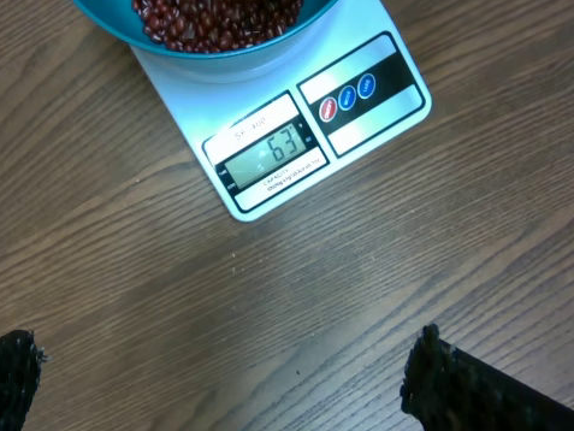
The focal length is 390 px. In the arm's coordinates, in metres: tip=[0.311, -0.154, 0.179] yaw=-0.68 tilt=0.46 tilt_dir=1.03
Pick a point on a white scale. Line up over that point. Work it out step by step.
White scale: at (277, 125)
Going straight down, the gripper lands at: (245, 261)
Error right in the picture ~ 0.021 m
Error up in the picture ~ 0.092 m
Picture right, in the arm's axes = (cos(yaw), sin(yaw)) = (cos(-0.68), sin(-0.68)) = (0.778, -0.629)
Picture up, in the arm's axes = (-sin(yaw), cos(yaw)) = (0.629, 0.778)
Move = error right * picture right + error up * picture up = 0.021 * (0.778, -0.629) + 0.092 * (0.629, 0.778) = (0.074, 0.058) m
Goal = tip + move = (0.311, -0.154) + (0.074, 0.058) = (0.385, -0.096) m
Length of the move = sqrt(0.074**2 + 0.058**2) = 0.094 m
Lined up to begin with (within 0.02 m)? 0.094 >= 0.02, so no
